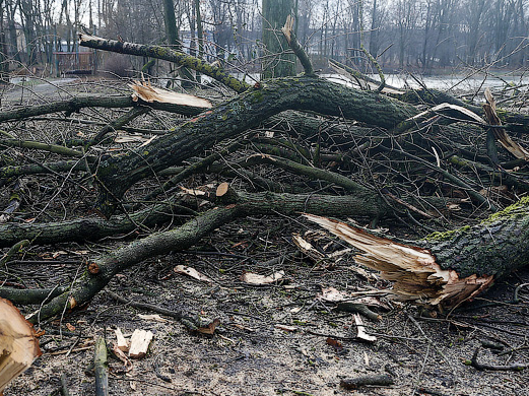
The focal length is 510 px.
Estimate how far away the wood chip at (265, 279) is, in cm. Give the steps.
Edge pixels: (241, 279), (283, 277)
True size ~ 29.9 cm
Size in pixels = sqrt((283 - 241)**2 + (279 - 277)**2) = 42 px
Depth = focal length * true size / size in pixels = 510 * 29.9 / 42 = 363.1 cm
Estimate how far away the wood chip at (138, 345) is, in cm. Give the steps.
Edge pixels: (142, 329), (137, 358)
True size ~ 15.1 cm
Size in pixels = sqrt((142 - 137)**2 + (358 - 329)**2) = 29 px
Depth = focal length * true size / size in pixels = 510 * 15.1 / 29 = 265.6 cm
